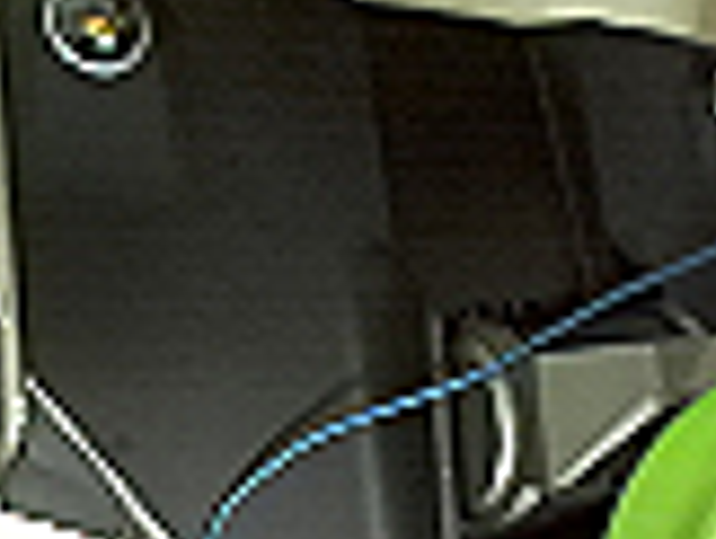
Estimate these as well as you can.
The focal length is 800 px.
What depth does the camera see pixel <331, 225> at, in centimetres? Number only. 51
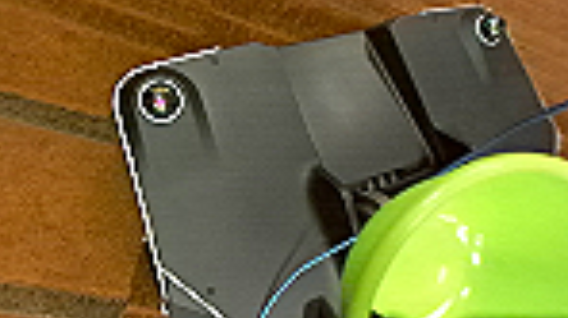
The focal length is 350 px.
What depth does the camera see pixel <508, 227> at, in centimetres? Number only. 14
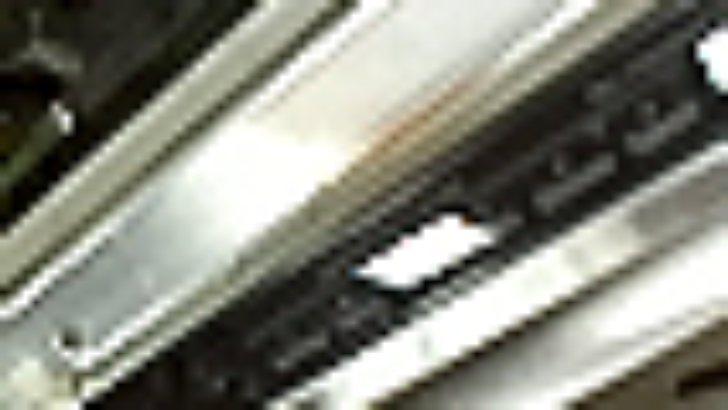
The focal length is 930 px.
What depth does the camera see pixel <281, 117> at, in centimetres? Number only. 25
